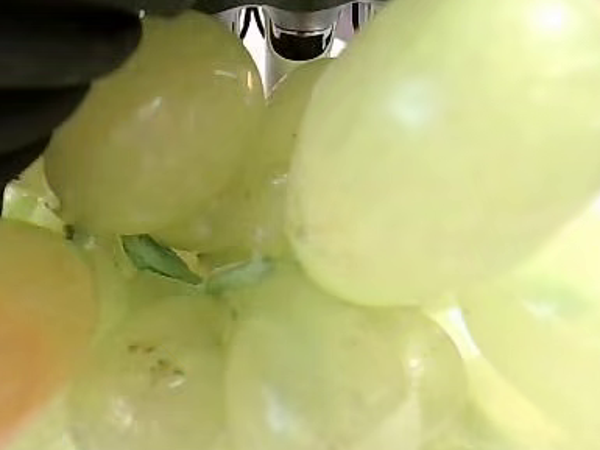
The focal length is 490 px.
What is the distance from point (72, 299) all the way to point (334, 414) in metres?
0.039

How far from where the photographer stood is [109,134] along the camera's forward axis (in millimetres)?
66

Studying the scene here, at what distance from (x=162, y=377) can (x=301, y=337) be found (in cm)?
2.0

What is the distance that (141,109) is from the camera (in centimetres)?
6.7

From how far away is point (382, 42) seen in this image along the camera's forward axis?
2.55 inches

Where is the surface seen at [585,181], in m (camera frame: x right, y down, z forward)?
(0.037, -0.005, 0.071)

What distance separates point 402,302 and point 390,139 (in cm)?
2.6

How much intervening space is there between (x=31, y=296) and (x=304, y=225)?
0.124 ft

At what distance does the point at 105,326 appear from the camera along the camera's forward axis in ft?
0.229

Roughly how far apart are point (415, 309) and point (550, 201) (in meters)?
0.023

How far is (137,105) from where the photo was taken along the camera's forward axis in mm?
68

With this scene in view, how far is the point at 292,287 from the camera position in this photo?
7.3cm

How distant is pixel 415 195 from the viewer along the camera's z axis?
0.063 metres

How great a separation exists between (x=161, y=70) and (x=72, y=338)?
39mm

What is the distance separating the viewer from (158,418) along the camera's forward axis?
6.4 centimetres

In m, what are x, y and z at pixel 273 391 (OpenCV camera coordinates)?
(-0.003, 0.022, 0.064)

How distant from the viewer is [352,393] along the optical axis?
64 mm

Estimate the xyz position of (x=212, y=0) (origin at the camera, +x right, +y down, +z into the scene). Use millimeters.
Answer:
(-13, -32, 74)
